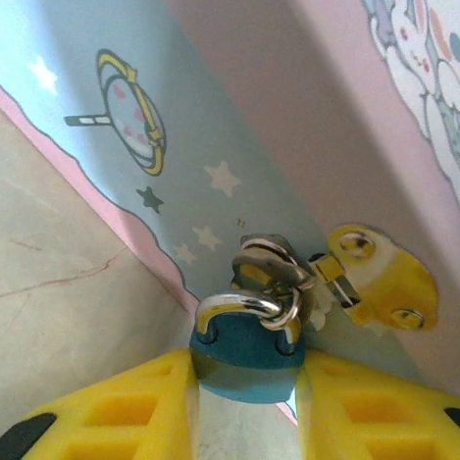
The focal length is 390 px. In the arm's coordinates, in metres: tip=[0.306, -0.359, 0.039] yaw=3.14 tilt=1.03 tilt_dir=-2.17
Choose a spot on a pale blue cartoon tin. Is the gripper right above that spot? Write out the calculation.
Pale blue cartoon tin: at (181, 108)
Where the gripper would land: (247, 371)
Offset right in the picture: about -0.041 m
Offset up in the picture: about 0.040 m
Picture right, in the arm's axes = (cos(yaw), sin(yaw)) = (cos(3.14), sin(3.14)) = (-1.000, 0.002)
Picture up, in the arm's axes = (-sin(yaw), cos(yaw)) = (-0.002, -1.000)
Move = offset right * picture right + offset up * picture up = -0.041 * (-1.000, 0.002) + 0.040 * (-0.002, -1.000) = (0.041, -0.040) m
New position = tip + move = (0.306, -0.359) + (0.041, -0.040) = (0.347, -0.399) m
Distance to move = sqrt(0.041^2 + (-0.040)^2) = 0.057 m
Lined up (within 0.02 m)? 0.057 >= 0.02, so no
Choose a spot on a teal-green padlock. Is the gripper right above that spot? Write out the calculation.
Teal-green padlock: at (248, 360)
Where the gripper would land: (247, 371)
Offset right in the picture: about -0.011 m
Offset up in the picture: about 0.002 m
Picture right, in the arm's axes = (cos(yaw), sin(yaw)) = (cos(3.14), sin(3.14)) = (-1.000, 0.002)
Picture up, in the arm's axes = (-sin(yaw), cos(yaw)) = (-0.002, -1.000)
Move = offset right * picture right + offset up * picture up = -0.011 * (-1.000, 0.002) + 0.002 * (-0.002, -1.000) = (0.011, -0.002) m
New position = tip + move = (0.306, -0.359) + (0.011, -0.002) = (0.317, -0.361) m
Distance to move = sqrt(0.011^2 + (-0.002)^2) = 0.011 m
Lined up (within 0.02 m)? 0.011 < 0.02, so yes
